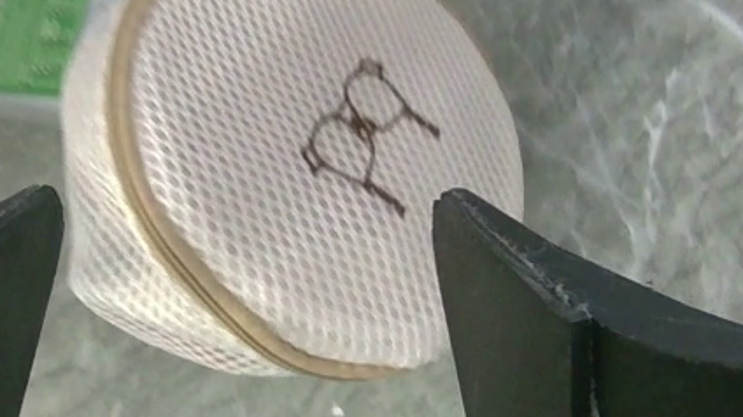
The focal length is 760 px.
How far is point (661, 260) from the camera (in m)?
0.295
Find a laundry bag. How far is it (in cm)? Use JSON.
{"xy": [284, 104], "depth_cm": 24.0}
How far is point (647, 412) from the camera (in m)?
0.064
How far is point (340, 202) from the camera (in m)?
0.233
